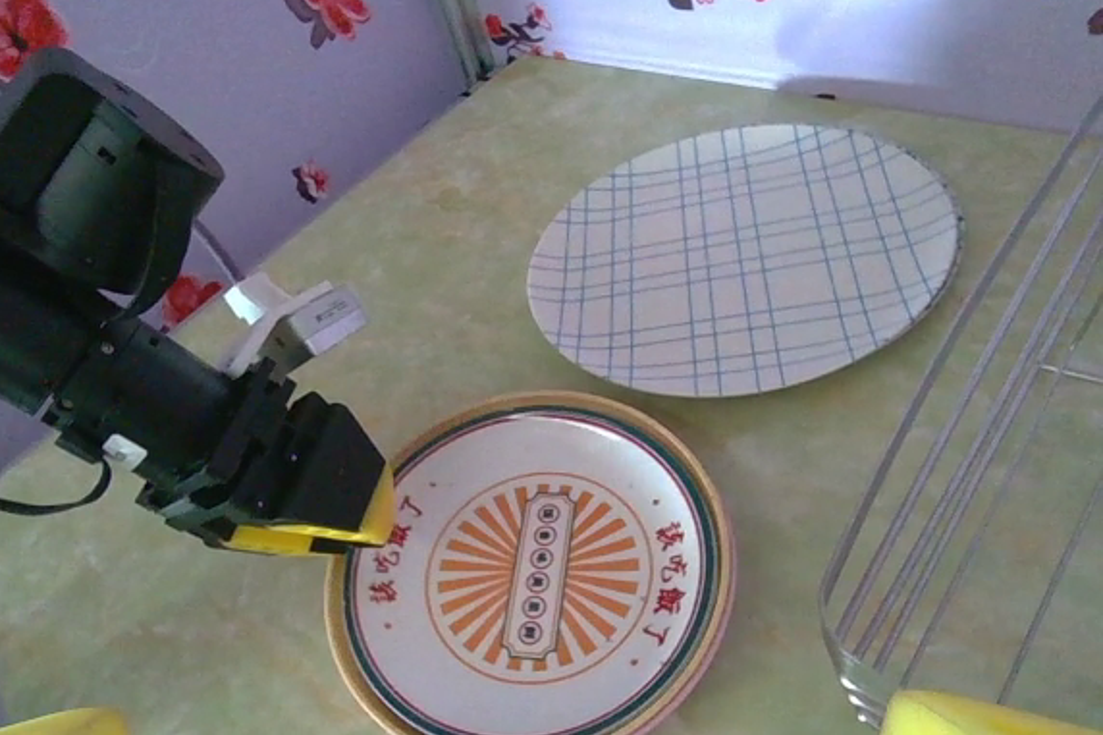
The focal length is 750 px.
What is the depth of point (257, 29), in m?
0.680
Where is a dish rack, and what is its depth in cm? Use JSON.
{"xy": [963, 581], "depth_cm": 32.5}
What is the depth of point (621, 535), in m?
0.372
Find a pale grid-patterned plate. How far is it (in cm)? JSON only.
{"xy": [745, 259], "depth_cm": 46.5}
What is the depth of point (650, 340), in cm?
44.8
